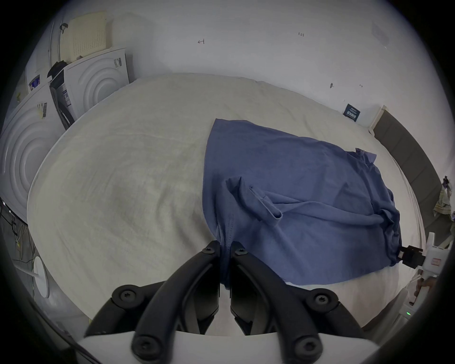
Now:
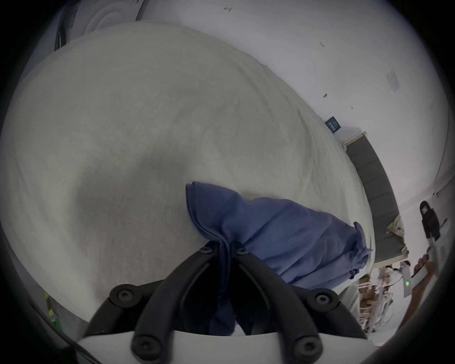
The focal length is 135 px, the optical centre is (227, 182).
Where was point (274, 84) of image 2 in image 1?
[273, 101]
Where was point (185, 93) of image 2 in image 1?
[171, 167]
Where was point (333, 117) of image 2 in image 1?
[348, 105]
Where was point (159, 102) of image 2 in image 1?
[150, 185]
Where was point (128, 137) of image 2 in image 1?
[134, 223]
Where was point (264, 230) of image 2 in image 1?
hidden
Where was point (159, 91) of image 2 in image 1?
[150, 173]
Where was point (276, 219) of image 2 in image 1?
hidden
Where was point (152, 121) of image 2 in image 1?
[147, 206]
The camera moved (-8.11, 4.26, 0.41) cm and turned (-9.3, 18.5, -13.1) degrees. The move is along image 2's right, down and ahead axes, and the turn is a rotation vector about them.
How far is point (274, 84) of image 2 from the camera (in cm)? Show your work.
Match in image 1: (273, 101)
Lens distortion: too large to triangulate
Depth by eye: about 44.0 cm
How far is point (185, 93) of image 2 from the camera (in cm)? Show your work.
Match in image 1: (171, 167)
Lens distortion: too large to triangulate
Depth by eye: about 15.7 cm
